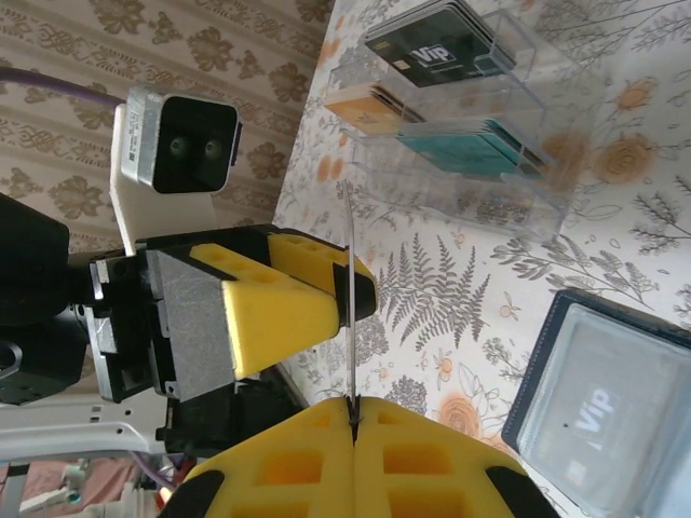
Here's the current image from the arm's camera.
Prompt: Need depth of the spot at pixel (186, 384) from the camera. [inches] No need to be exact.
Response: Somewhere near 6 in.

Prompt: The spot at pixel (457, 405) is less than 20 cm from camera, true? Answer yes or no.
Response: No

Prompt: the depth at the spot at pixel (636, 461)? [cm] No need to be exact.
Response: That's 20 cm.

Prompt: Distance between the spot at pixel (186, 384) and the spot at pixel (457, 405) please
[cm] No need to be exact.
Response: Close to 21 cm.

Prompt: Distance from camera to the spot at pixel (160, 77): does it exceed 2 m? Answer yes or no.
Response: No

